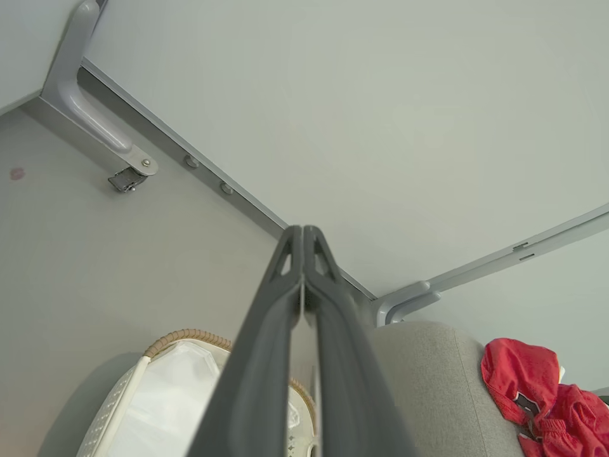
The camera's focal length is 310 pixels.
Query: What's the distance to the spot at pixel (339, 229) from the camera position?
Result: 77.6 centimeters.
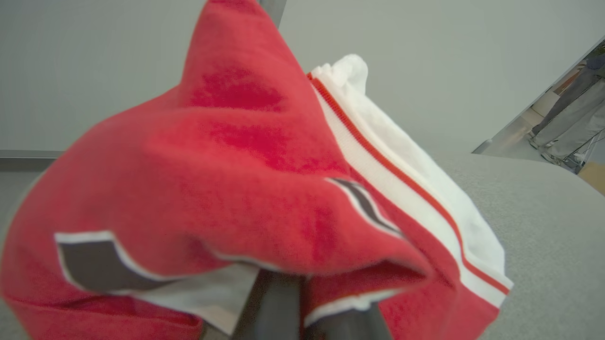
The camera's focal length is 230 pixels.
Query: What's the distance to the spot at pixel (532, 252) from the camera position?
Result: 20.2 centimeters.
